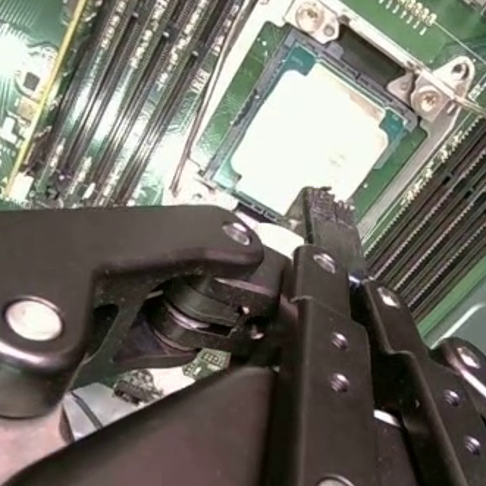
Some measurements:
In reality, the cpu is 4.3cm wide.
